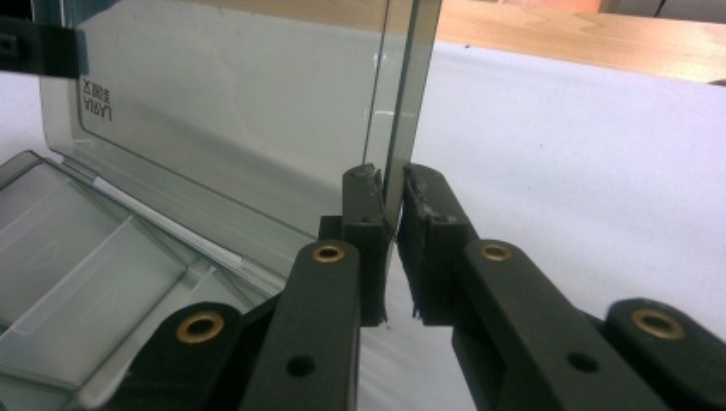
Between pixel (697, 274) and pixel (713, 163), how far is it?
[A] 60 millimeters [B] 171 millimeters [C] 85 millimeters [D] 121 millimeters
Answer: A
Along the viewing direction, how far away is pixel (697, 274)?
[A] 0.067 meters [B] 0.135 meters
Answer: B
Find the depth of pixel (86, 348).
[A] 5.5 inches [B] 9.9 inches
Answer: A
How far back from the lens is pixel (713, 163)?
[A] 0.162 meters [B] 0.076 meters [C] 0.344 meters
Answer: A
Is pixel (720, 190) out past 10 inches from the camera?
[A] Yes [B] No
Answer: B
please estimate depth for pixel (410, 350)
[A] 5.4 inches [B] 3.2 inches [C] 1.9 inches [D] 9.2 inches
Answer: A
